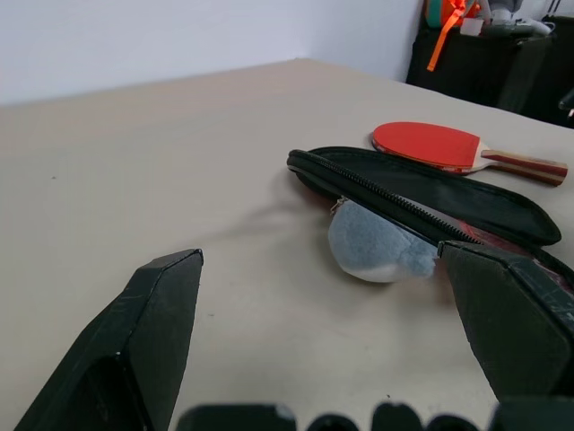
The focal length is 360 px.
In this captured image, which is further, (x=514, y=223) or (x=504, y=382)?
(x=514, y=223)

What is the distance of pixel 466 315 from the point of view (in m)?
0.091

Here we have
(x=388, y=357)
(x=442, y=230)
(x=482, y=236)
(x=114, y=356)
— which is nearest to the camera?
(x=114, y=356)

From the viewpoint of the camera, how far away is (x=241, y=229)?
0.305 meters

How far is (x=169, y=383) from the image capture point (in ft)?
0.244

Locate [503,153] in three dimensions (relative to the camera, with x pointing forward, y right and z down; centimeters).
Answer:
(44.2, 27.4, -8.1)

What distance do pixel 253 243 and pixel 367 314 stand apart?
0.107 meters

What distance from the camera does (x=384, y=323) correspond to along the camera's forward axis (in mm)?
234

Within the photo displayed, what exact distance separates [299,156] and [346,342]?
11.8cm

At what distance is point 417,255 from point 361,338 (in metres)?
0.063

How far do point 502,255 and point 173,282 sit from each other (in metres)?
0.077

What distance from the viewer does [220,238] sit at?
294 mm

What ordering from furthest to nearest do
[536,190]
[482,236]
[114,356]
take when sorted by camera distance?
[536,190], [482,236], [114,356]

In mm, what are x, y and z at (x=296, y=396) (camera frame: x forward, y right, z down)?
(187, 5, 95)

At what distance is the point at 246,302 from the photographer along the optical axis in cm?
23.9

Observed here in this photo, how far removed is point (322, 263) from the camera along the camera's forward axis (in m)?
0.277

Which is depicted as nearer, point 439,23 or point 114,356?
point 114,356

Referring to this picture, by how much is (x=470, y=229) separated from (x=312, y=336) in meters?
0.169

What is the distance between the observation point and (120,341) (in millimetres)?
60

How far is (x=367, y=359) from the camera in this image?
0.211 metres

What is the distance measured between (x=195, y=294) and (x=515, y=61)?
1305mm

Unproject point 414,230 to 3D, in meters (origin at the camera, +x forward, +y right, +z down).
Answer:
(0.165, 0.060, 0.006)

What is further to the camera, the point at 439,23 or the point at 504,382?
the point at 439,23
